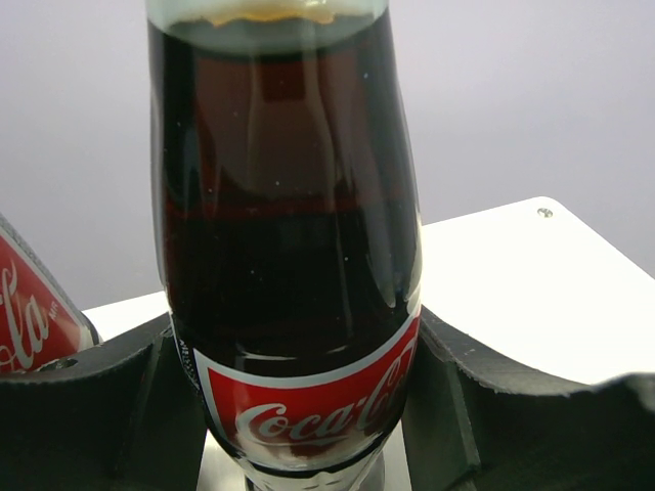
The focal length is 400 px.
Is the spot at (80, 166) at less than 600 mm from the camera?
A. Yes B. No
A
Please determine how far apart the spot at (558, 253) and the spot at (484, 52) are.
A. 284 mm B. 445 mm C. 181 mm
C
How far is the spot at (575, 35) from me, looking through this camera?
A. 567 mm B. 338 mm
B
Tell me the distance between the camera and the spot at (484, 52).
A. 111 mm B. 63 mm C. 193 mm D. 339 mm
D
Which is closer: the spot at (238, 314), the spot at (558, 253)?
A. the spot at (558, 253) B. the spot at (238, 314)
B
